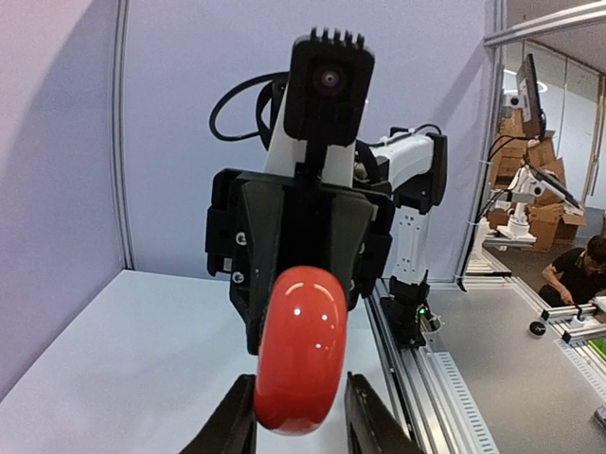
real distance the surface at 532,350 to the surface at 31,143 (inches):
46.7
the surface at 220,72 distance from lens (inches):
29.1
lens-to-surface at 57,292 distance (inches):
22.4
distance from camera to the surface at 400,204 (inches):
21.2
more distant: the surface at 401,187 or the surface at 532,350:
surface at 532,350
